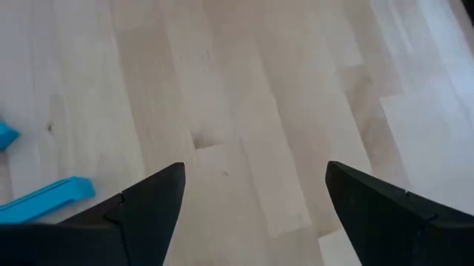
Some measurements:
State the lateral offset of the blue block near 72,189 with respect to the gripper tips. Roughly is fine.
Left by 12 centimeters
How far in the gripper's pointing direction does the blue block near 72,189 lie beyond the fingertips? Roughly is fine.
4 centimeters
